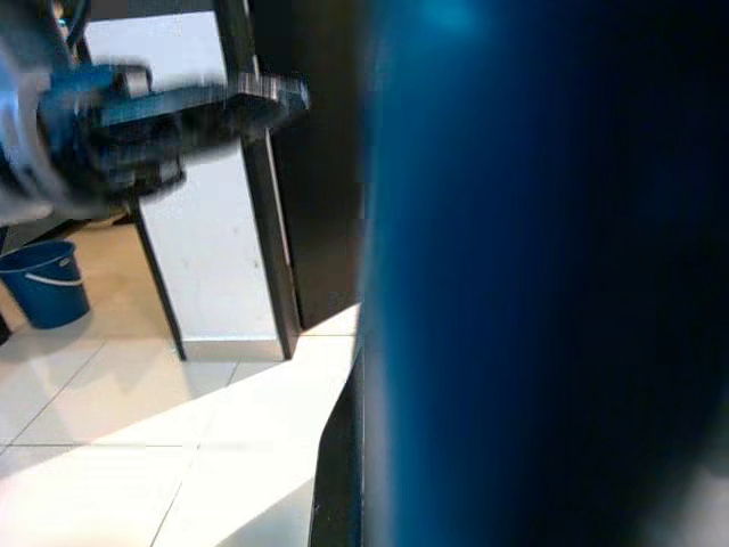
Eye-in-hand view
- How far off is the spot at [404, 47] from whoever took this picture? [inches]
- 2.7 inches
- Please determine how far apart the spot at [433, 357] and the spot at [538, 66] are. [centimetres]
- 4.5 centimetres
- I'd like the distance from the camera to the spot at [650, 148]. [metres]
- 0.063 metres
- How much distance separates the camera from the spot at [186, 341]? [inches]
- 50.5 inches
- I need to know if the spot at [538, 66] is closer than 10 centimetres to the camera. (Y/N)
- Y
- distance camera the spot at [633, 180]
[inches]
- 2.5 inches
